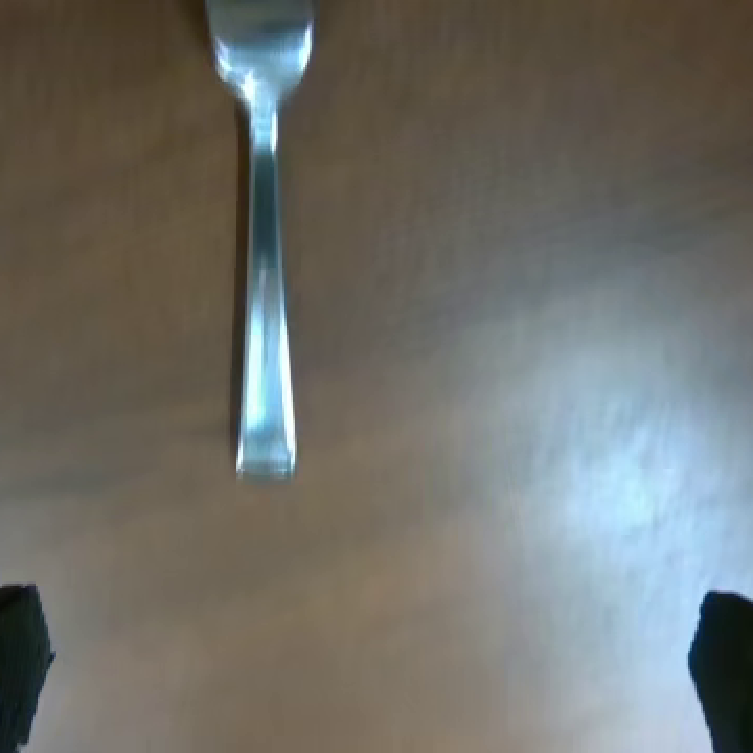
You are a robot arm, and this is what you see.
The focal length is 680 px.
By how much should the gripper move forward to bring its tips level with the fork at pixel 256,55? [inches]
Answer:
5.1 inches
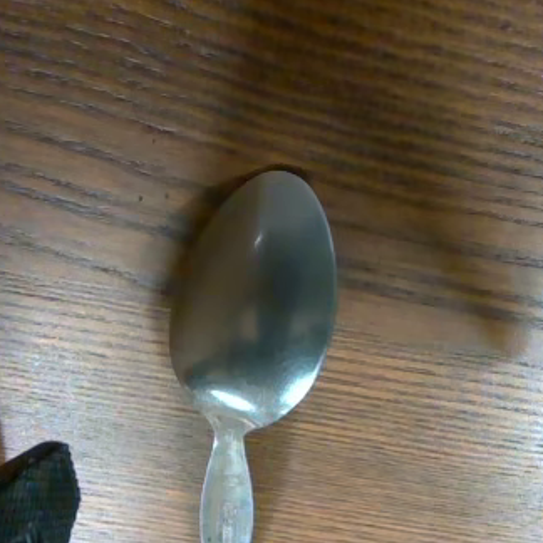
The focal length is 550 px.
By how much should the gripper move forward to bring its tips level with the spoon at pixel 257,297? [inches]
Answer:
0.3 inches
